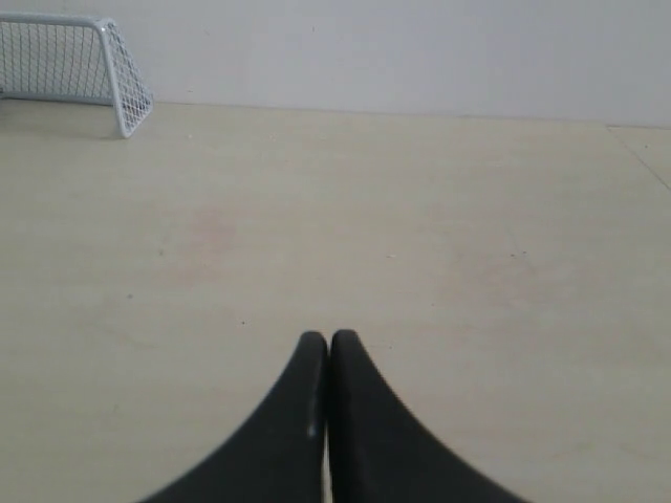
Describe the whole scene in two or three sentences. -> A wide, pale beige surface with faint reddish patches and a few small specks stretches back to a plain, light-coloured wall. A white-framed goal with a net stands at the upper left, partly cut off by the edge of the photo. Two dark, pointed gripper tips meet near the bottom centre.
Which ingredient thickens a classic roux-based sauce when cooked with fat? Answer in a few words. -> Wheat flour
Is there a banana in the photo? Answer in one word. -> No
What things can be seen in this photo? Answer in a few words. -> Toy-like goal, pale surface, wall, dark gripper tips
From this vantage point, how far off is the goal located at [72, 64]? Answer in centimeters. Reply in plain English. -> Relative to the camera, the goal located at [72, 64] sits at a depth of 61.7 centimeters.
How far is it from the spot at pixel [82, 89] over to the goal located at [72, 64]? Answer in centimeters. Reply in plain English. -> The distance from the spot at pixel [82, 89] to the goal located at [72, 64] is 3.1 centimeters.
